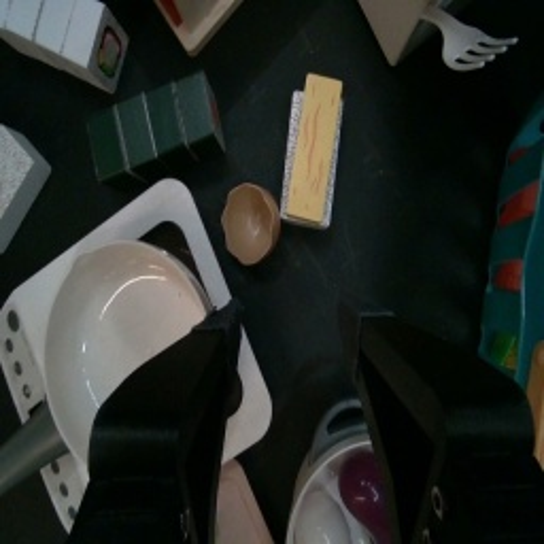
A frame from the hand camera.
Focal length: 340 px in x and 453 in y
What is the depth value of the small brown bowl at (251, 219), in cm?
24.6 centimetres
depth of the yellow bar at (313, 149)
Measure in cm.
23.2 centimetres
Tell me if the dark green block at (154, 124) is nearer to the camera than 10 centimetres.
no
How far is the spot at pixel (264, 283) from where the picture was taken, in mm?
265 millimetres
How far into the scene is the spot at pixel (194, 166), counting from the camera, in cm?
26.8 centimetres
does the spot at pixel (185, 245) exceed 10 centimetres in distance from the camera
yes
